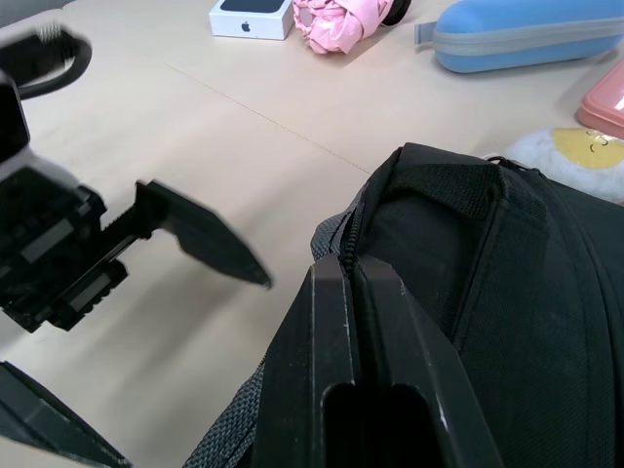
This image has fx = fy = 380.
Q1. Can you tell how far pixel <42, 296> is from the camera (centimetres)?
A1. Roughly 15.0 centimetres.

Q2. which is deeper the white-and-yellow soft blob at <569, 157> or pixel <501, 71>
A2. The farther one is pixel <501, 71>.

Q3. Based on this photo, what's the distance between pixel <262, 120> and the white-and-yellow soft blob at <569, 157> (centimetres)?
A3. About 25.7 centimetres.

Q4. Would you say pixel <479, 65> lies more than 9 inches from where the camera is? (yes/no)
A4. Yes

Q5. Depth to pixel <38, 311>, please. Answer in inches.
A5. Pixel <38, 311> sits about 5.9 inches away.

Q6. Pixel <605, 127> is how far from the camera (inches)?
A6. Its depth is about 12.9 inches.

